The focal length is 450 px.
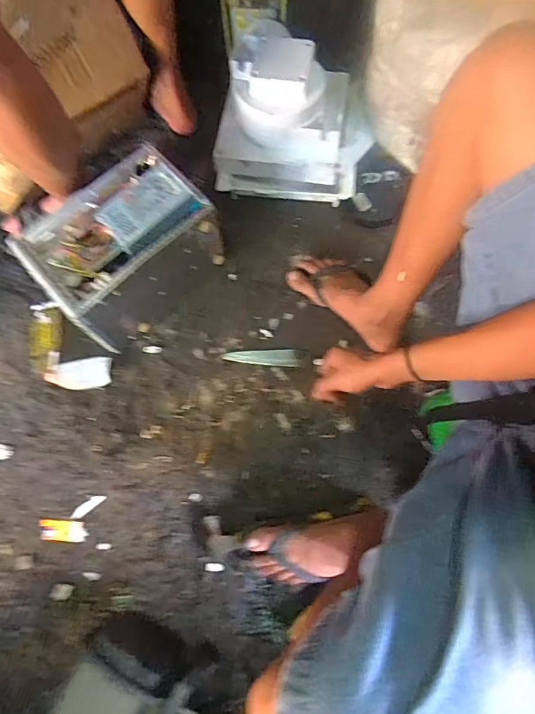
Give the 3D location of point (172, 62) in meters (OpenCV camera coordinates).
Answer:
(-0.168, -0.522, 0.789)

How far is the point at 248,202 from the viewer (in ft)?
2.965

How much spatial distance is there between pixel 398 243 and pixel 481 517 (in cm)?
40.1

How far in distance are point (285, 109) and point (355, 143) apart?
0.201 metres

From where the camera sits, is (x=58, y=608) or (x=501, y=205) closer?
(x=501, y=205)

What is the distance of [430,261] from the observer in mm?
660

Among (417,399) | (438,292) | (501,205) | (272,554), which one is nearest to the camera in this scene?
(501,205)

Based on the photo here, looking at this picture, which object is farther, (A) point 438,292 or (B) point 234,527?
(A) point 438,292

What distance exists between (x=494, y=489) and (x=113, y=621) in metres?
0.632

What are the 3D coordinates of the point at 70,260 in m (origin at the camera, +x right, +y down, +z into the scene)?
(-0.311, -0.152, 0.703)

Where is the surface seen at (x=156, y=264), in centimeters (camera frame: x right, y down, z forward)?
(-20.9, -17.3, 83.9)

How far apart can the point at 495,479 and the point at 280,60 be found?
0.748 metres

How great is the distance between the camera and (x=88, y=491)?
2.590 feet

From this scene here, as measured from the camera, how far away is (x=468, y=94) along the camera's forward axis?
457 millimetres

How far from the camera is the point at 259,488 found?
2.540 ft

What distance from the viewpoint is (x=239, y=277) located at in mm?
880

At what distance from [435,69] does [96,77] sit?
0.550 meters

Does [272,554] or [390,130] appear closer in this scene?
[272,554]

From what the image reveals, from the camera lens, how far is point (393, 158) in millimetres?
915

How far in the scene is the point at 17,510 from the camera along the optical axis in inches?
30.85

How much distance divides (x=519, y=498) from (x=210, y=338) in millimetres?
572

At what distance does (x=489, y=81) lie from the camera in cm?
44.1

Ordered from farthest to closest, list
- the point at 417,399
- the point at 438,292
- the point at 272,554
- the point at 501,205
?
the point at 438,292 > the point at 417,399 > the point at 272,554 > the point at 501,205
